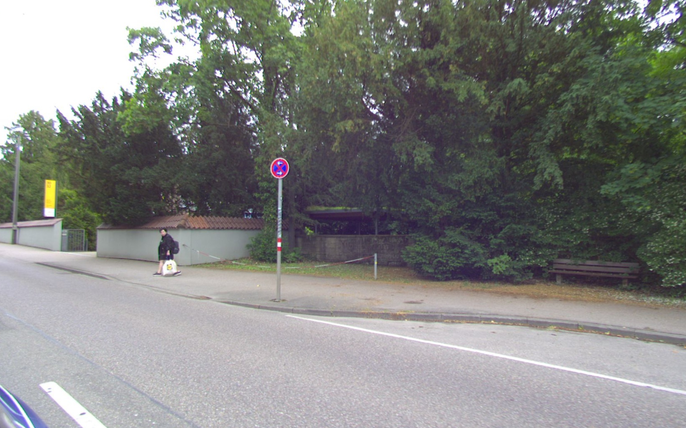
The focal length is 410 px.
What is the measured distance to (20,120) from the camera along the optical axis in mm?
44744

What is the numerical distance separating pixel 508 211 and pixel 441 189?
6.75 ft

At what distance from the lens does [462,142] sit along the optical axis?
41.4 feet

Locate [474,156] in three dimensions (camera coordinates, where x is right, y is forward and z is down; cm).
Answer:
(417, 1300, -177)

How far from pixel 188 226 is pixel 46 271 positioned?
515cm

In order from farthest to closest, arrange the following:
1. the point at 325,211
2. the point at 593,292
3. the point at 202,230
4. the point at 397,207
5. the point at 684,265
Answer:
the point at 325,211
the point at 202,230
the point at 397,207
the point at 593,292
the point at 684,265

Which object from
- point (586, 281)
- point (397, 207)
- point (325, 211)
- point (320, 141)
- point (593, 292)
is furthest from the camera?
point (325, 211)

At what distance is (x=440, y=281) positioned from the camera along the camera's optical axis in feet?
38.4

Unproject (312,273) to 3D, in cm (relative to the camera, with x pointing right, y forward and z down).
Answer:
(-96, 1352, 189)

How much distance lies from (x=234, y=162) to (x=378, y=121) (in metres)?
13.4

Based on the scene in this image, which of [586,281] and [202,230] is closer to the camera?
[586,281]

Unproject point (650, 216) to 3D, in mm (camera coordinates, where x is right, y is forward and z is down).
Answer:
(7123, 9391, 44)

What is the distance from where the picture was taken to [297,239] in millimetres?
21214

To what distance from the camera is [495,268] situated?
35.6 ft

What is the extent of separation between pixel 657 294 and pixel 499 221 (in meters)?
4.00

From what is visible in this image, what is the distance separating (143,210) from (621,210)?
17.8m

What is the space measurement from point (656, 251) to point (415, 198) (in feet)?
19.3

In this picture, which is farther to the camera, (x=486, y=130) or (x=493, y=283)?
(x=486, y=130)

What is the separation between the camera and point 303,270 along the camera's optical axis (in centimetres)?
1499

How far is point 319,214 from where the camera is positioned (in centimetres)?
2107

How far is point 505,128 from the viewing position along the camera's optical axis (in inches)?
509

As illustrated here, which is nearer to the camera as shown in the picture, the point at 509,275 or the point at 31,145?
the point at 509,275

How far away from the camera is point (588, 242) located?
37.9ft
